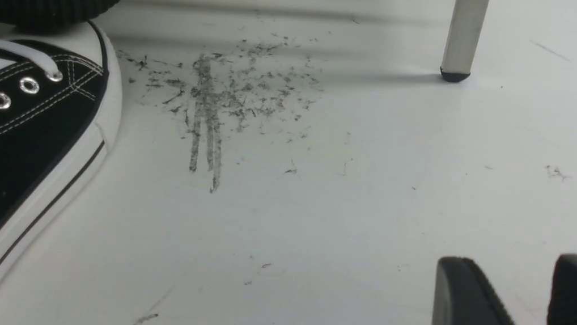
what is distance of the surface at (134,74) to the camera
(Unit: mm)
467 millimetres
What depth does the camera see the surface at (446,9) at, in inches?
20.5 inches
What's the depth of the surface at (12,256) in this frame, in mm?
308 millimetres
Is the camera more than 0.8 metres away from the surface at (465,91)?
Nope
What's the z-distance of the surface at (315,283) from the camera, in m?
0.290 metres
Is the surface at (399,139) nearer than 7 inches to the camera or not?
Nope
